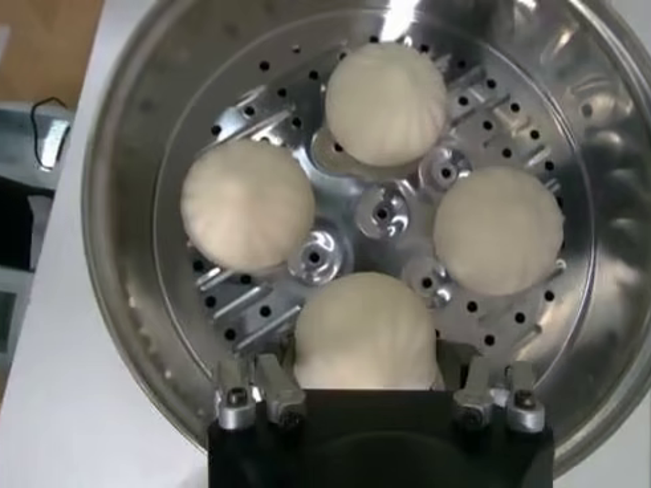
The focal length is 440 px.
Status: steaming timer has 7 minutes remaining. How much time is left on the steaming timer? 7 minutes
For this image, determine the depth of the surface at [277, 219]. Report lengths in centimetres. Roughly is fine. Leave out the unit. 25
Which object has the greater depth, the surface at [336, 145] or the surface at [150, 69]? surface at [336, 145]
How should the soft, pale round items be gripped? Grip them gently from the sides so they don't get squashed or torn.
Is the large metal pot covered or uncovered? Uncovered
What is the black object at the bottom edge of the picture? A robot gripper
